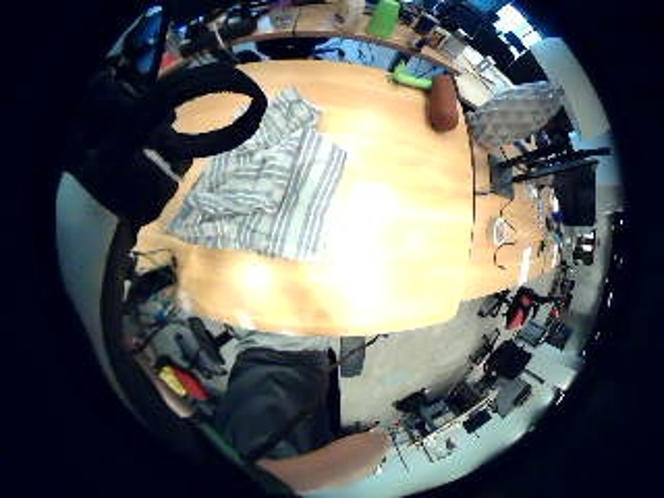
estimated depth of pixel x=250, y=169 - 12.1 inches.
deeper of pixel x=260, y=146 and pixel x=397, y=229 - Pixel x=397, y=229.
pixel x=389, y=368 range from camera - 45.7 inches.
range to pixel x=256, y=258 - 13.0 inches.
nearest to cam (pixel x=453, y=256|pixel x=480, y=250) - Pixel x=453, y=256.
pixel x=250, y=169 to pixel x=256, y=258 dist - 7.7 inches.
